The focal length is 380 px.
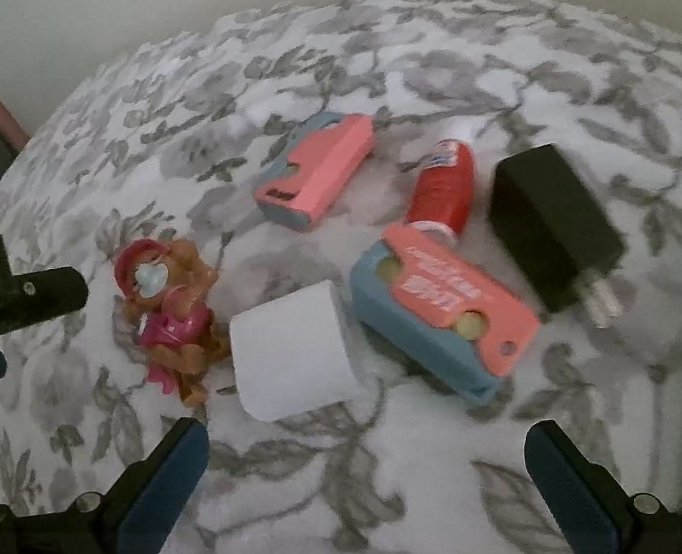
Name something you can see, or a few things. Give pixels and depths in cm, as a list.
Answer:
- black charger (553, 225): 11.1 cm
- larger pink-and-blue box (443, 315): 12.5 cm
- white cube (294, 359): 12.6 cm

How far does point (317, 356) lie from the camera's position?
12.4 cm

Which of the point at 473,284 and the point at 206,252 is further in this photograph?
the point at 206,252

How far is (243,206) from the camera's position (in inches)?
8.18

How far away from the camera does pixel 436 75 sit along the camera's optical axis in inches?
8.57

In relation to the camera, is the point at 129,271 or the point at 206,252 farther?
the point at 206,252

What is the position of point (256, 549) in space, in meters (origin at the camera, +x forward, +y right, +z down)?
(0.118, -0.034, 0.103)

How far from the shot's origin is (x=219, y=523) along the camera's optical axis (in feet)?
0.41

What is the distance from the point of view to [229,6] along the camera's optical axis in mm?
440

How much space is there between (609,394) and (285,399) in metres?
0.12

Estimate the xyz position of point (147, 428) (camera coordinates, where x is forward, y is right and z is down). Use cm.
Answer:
(15.6, -9.4, 7.0)

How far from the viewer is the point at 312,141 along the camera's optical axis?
190 millimetres

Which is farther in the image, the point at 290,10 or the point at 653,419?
the point at 290,10

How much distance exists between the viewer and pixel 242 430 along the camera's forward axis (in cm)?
14.4

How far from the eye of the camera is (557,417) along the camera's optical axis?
0.375 ft

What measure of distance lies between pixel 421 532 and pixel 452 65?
26.6cm

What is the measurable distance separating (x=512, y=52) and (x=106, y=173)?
0.35 metres

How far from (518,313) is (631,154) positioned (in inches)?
5.13
